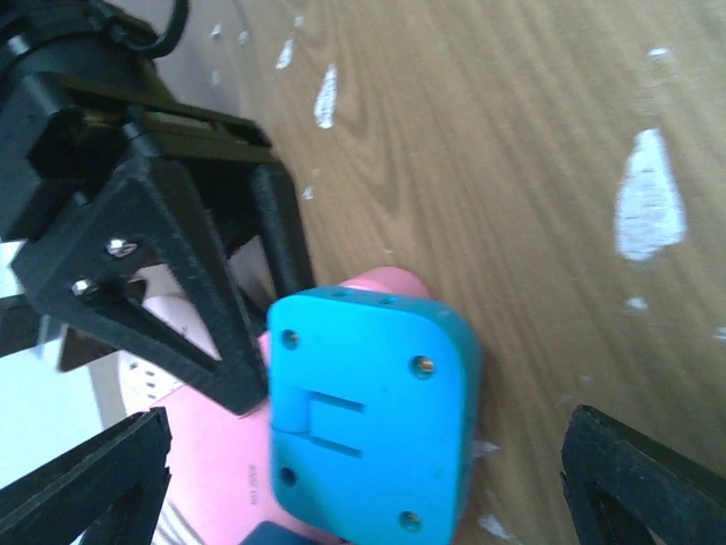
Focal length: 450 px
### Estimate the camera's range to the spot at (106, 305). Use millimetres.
Roughly 143 millimetres.

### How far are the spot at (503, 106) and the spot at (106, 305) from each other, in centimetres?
13.5 centimetres

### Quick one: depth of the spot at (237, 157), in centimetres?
Close to 16.2 centimetres.

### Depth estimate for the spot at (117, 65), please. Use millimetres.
The depth is 151 millimetres.

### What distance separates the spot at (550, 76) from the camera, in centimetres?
It's about 11.1 centimetres away.

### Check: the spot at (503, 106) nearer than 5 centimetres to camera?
no

